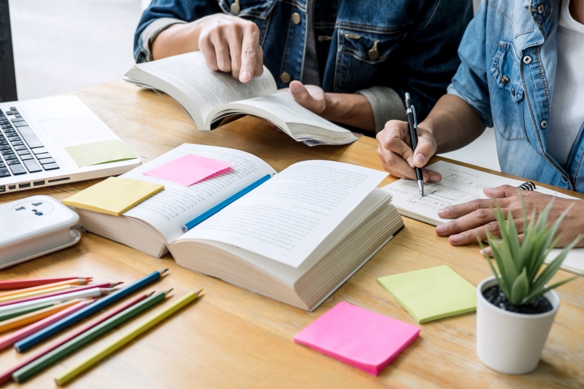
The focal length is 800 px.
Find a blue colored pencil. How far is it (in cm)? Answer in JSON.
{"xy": [85, 311], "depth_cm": 65.4}
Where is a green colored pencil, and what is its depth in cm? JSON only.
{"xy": [85, 338], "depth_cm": 62.9}
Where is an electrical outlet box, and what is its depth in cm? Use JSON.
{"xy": [12, 233], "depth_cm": 73.8}
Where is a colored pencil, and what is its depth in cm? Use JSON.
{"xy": [3, 308], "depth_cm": 65.2}
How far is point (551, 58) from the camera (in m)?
1.018
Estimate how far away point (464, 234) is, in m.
0.790
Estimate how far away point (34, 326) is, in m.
0.635
